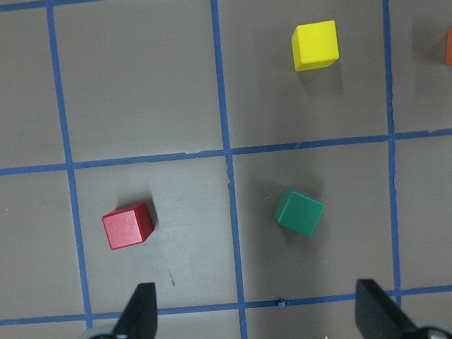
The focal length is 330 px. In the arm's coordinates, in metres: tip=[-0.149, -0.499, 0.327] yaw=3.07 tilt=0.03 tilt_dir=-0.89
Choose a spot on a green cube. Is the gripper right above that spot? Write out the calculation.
Green cube: pixel (299, 212)
Spot straight below the gripper: (241, 190)
Offset right in the picture ≈ 0.077 m
Offset up in the picture ≈ -0.023 m
Picture right, in the arm's axes = (cos(yaw), sin(yaw)) = (cos(3.07), sin(3.07)) = (-0.997, 0.072)
Picture up, in the arm's axes = (-sin(yaw), cos(yaw)) = (-0.072, -0.997)
Move = offset right × picture right + offset up × picture up = 0.077 × (-0.997, 0.072) + (-0.023) × (-0.072, -0.997) = (-0.075, 0.028) m
Target = tip + move = (-0.149, -0.499) + (-0.075, 0.028) = (-0.224, -0.471) m
Distance to move = √((-0.075)² + 0.028²) = 0.080 m
Lined up (within 0.02 m)? 0.080 ≥ 0.02, so no
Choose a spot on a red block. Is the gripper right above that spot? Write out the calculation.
Red block: pixel (128, 225)
Spot straight below the gripper: (241, 190)
Offset right in the picture ≈ -0.158 m
Offset up in the picture ≈ -0.041 m
Picture right, in the arm's axes = (cos(yaw), sin(yaw)) = (cos(3.07), sin(3.07)) = (-0.997, 0.072)
Picture up, in the arm's axes = (-sin(yaw), cos(yaw)) = (-0.072, -0.997)
Move = offset right × picture right + offset up × picture up = -0.158 × (-0.997, 0.072) + (-0.041) × (-0.072, -0.997) = (0.160, 0.030) m
Target = tip + move = (-0.149, -0.499) + (0.160, 0.030) = (0.011, -0.469) m
Distance to move = √(0.160² + 0.030²) = 0.163 m
Lined up (within 0.02 m)? 0.163 ≥ 0.02, so no
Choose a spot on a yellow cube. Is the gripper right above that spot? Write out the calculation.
Yellow cube: pixel (314, 40)
Spot straight below the gripper: (241, 190)
Offset right in the picture ≈ 0.096 m
Offset up in the picture ≈ 0.204 m
Picture right, in the arm's axes = (cos(yaw), sin(yaw)) = (cos(3.07), sin(3.07)) = (-0.997, 0.072)
Picture up, in the arm's axes = (-sin(yaw), cos(yaw)) = (-0.072, -0.997)
Move = offset right × picture right + offset up × picture up = 0.096 × (-0.997, 0.072) + 0.204 × (-0.072, -0.997) = (-0.110, -0.196) m
Target = tip + move = (-0.149, -0.499) + (-0.110, -0.196) = (-0.259, -0.695) m
Distance to move = √((-0.110)² + (-0.196)²) = 0.225 m
Lined up (within 0.02 m)? 0.225 ≥ 0.02, so no
